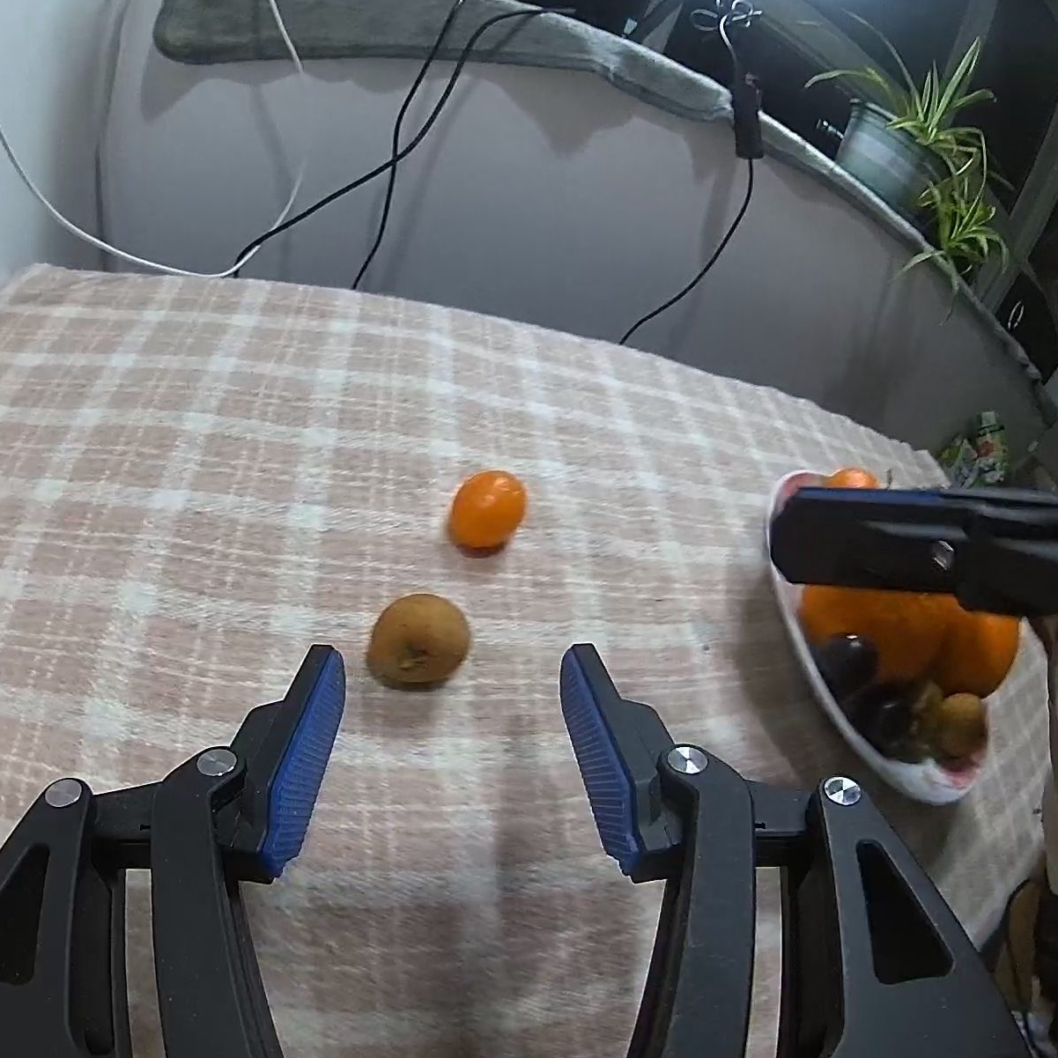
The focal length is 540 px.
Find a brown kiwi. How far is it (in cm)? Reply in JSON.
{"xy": [418, 639], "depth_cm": 14.1}
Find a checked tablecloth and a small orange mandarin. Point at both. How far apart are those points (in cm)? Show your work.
Checked tablecloth: pixel (114, 479), depth ~ 16.3 cm
Small orange mandarin: pixel (486, 507), depth ~ 18.0 cm
Offset across the image ~ 13.0 cm
Depth offset = 18.0 - 16.3 = 1.7 cm
Straight-line distance = sqrt(offset across the image**2 + depth offset**2) = sqrt(13.0**2 + 1.7**2) = 13.1 cm
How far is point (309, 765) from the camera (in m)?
0.09
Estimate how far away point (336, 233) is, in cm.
38.8
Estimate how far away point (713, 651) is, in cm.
18.7
